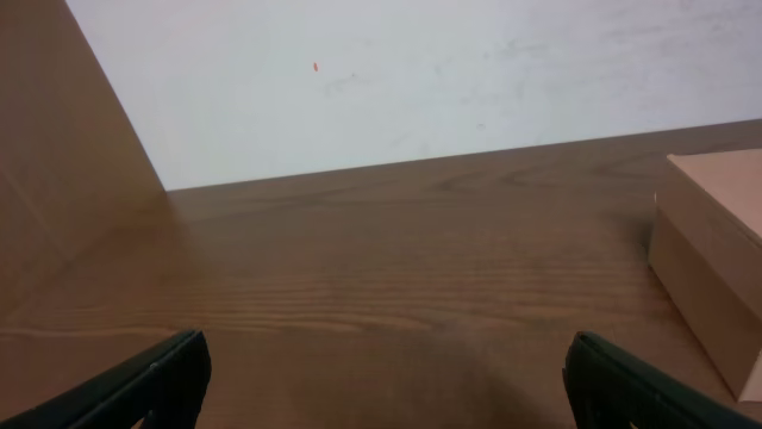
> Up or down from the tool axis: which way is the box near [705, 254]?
down
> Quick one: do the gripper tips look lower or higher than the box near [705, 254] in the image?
lower
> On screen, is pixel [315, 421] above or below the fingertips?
below
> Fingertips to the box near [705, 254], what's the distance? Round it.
about 25 centimeters
